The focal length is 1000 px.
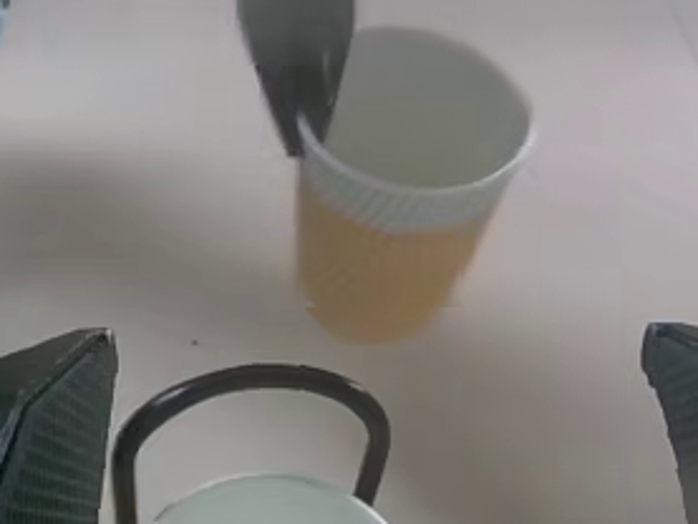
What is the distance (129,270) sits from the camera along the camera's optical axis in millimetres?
415

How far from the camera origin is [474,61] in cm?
31.6

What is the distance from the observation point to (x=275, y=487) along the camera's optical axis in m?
0.249

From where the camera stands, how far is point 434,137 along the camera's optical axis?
1.099 feet

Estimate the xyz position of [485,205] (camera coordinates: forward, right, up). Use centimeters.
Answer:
(29.5, 4.0, 1.6)

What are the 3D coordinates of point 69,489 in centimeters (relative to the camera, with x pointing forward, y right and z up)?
(8.5, -2.4, -2.0)

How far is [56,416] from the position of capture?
0.082 metres

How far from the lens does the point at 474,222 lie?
0.302 m

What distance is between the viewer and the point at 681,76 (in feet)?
1.928

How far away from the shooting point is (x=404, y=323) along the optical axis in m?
0.341

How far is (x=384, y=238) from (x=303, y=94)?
1.91 inches

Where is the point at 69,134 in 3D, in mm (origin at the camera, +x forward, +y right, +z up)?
(470, -134, 61)

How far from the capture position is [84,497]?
9.1 centimetres
